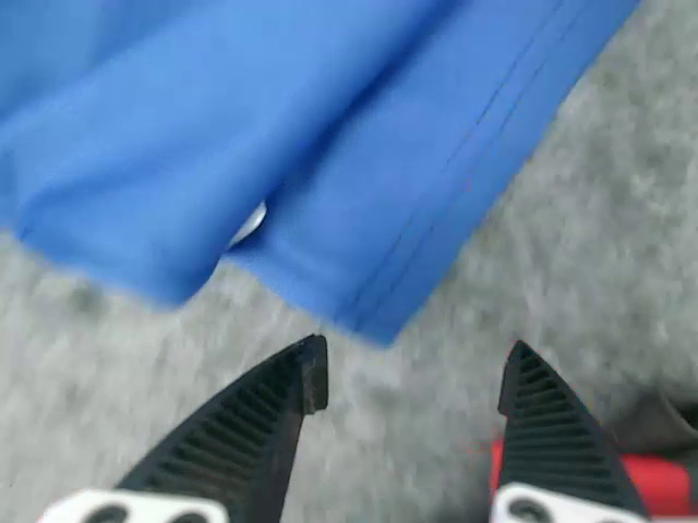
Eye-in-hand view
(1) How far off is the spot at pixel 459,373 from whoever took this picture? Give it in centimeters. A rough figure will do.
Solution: 16 cm
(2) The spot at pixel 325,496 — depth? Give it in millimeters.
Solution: 168 mm
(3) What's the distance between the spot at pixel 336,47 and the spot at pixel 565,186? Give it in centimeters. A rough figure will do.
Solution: 8 cm
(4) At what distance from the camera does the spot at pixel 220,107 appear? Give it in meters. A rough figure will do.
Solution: 0.13 m
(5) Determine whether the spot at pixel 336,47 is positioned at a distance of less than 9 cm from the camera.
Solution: no
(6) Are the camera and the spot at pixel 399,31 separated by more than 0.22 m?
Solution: no
